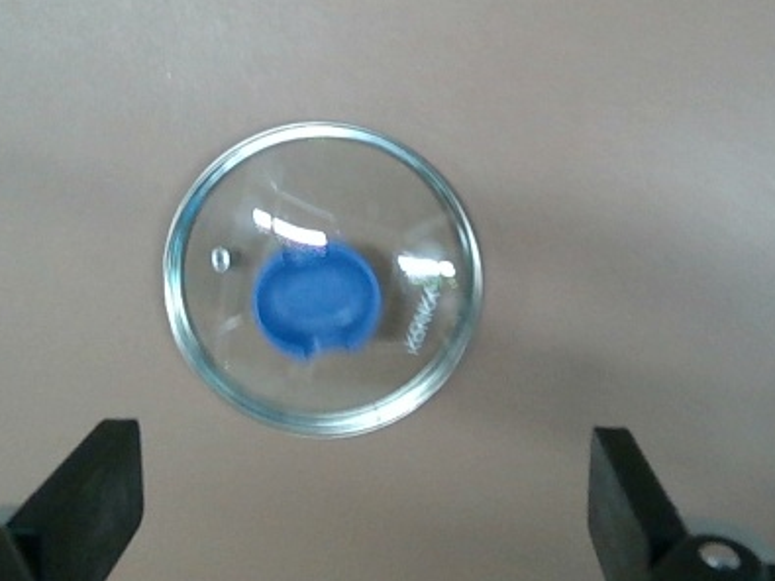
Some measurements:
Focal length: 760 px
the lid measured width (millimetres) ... 172
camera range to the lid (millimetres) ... 370
